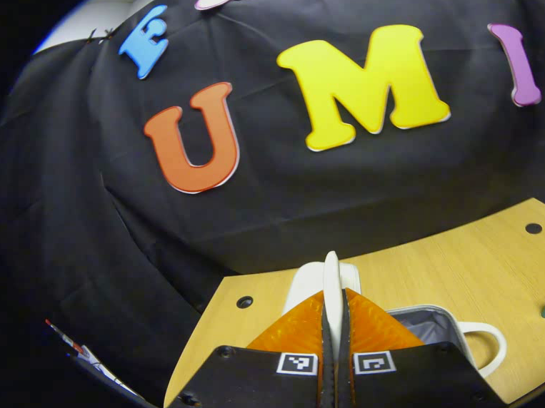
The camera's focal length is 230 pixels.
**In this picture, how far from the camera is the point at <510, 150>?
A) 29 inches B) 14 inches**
B

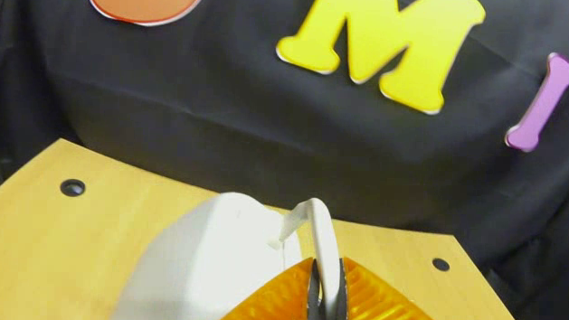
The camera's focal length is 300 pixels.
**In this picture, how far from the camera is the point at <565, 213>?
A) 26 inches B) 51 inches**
A

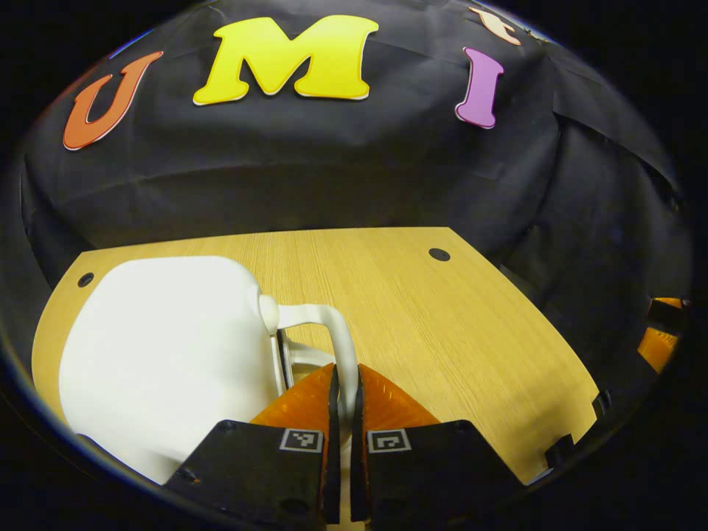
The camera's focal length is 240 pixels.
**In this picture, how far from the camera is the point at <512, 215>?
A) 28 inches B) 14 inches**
A

